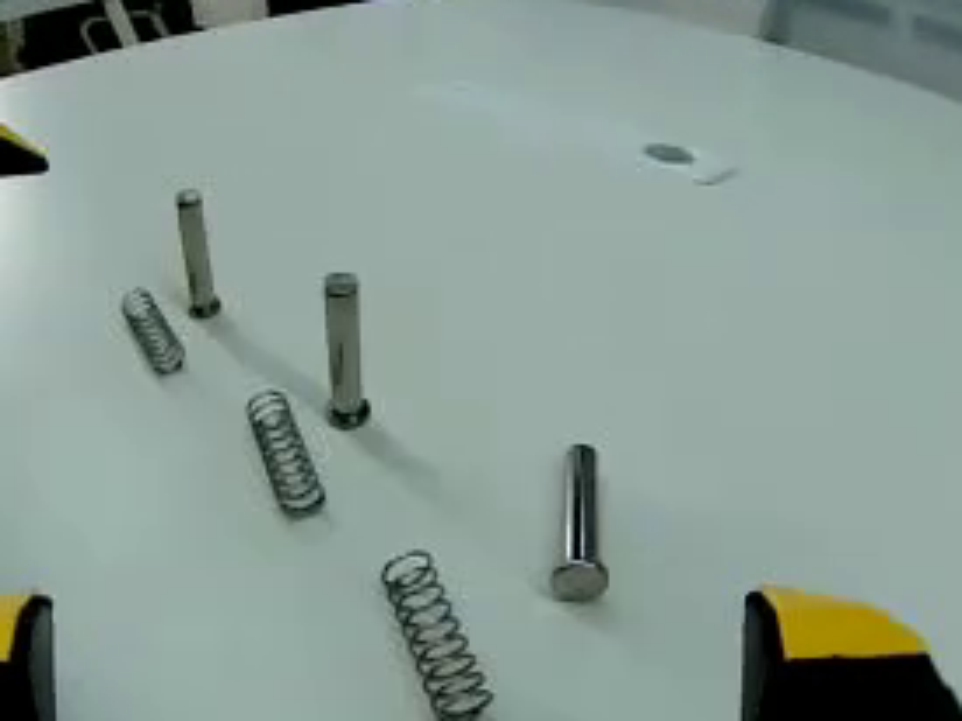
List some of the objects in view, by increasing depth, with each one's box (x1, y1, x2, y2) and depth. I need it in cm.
metal pin: [549, 444, 609, 602], 18.8 cm
metal spring: [245, 388, 325, 514], 24.1 cm
metal pin: [322, 273, 371, 430], 26.2 cm
metal spring: [122, 287, 185, 374], 29.7 cm
metal pin: [175, 189, 220, 318], 32.8 cm

